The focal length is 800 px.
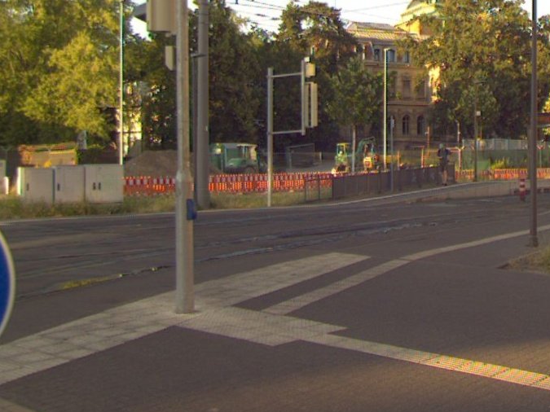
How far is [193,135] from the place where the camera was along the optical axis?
26041 millimetres

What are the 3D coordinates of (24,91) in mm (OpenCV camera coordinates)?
(-20904, -9442, 71420)

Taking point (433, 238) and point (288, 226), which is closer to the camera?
point (433, 238)

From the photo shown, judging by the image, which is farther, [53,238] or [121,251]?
[53,238]

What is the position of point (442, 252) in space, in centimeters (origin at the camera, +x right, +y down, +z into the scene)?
(243, 65, 1153)

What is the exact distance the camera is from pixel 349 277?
30.2 feet

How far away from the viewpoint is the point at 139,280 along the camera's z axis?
9580mm

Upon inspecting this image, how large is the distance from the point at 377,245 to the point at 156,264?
10.8 feet

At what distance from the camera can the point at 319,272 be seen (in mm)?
9749

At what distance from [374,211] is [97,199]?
340 inches

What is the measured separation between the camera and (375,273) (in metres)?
9.66

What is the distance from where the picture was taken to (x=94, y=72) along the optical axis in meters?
67.4

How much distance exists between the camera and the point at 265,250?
1205 cm

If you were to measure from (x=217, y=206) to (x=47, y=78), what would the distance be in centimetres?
5003

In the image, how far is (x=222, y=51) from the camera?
80.5 meters

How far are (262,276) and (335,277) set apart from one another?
830mm

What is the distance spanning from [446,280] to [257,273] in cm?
222

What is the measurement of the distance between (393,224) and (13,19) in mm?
59923

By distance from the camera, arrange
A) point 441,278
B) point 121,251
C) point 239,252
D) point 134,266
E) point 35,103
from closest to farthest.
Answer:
point 441,278, point 134,266, point 239,252, point 121,251, point 35,103

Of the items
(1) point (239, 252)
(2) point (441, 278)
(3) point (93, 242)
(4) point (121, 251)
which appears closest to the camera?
(2) point (441, 278)

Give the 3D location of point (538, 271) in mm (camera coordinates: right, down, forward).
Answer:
(3249, 795, 9631)

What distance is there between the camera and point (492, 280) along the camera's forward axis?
29.4 ft

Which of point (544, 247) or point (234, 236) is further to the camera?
point (234, 236)
